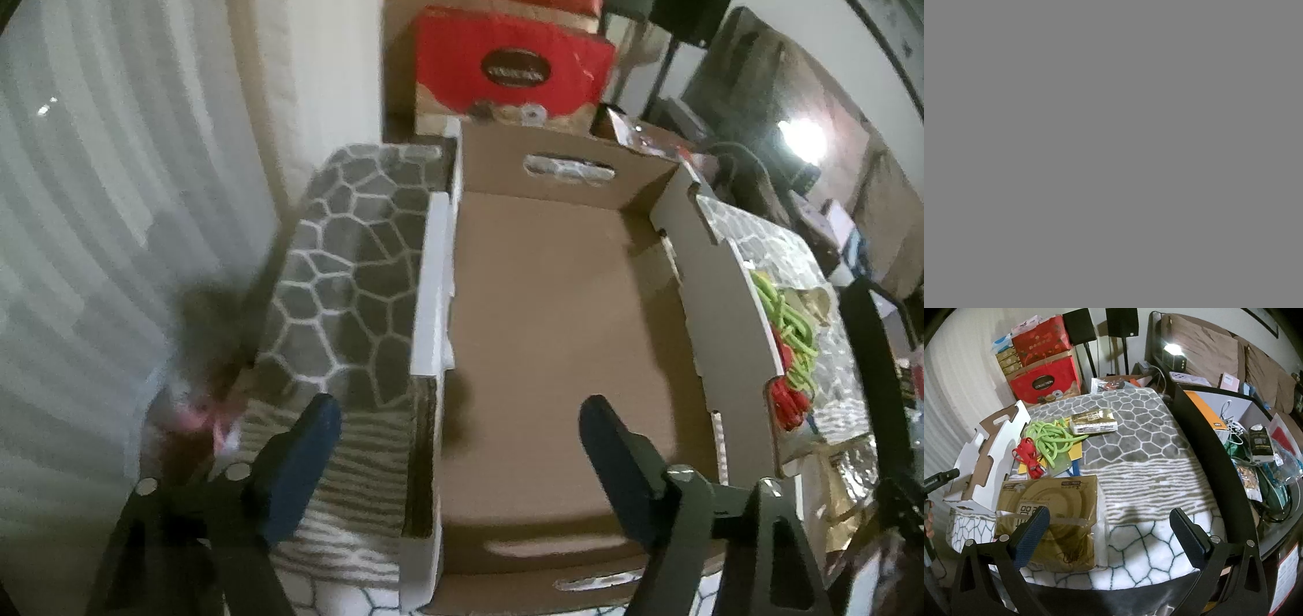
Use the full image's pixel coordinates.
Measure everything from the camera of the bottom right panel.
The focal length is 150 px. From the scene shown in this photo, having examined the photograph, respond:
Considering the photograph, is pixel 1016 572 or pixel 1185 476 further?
pixel 1185 476

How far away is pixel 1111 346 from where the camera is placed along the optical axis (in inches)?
31.64

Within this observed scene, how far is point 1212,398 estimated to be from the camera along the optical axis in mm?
259

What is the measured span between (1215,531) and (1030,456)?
11.40 inches

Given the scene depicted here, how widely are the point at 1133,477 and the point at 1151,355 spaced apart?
1076 millimetres

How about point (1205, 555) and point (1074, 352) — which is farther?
point (1074, 352)

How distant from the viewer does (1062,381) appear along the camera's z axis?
0.59m

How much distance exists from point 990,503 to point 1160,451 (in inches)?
10.96

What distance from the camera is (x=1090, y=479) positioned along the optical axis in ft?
0.47

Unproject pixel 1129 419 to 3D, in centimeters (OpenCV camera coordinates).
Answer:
(3.7, -8.9, 27.1)

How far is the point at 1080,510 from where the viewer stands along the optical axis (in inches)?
4.75

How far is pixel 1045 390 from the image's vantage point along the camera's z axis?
60.3 centimetres

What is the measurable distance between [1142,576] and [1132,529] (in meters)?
0.06

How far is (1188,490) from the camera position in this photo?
172 mm

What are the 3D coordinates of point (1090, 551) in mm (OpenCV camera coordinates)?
(-16, 70, 102)

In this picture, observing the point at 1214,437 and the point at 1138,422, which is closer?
the point at 1214,437

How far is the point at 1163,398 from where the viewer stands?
0.52 metres
